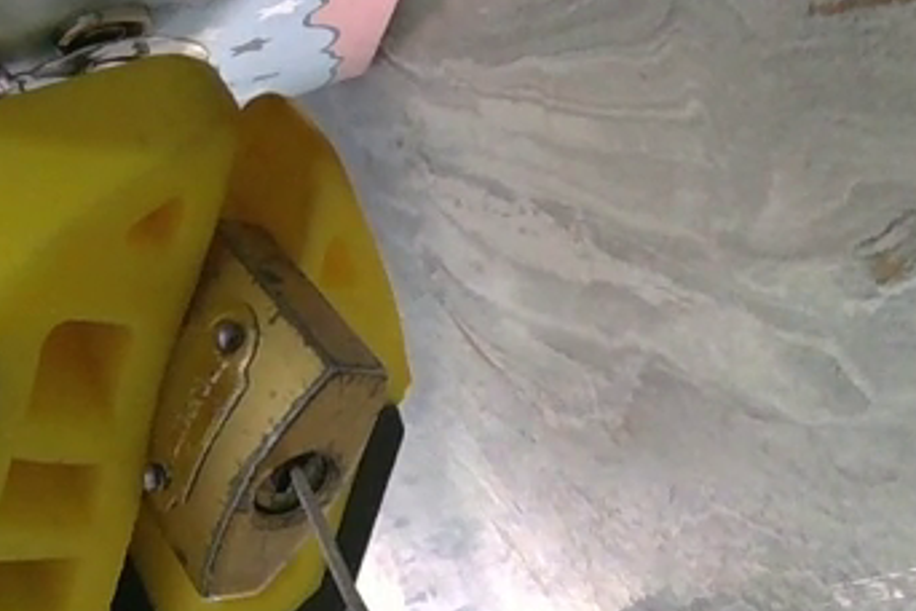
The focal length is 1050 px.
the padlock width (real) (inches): 0.8
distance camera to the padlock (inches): 3.8
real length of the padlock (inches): 1.3
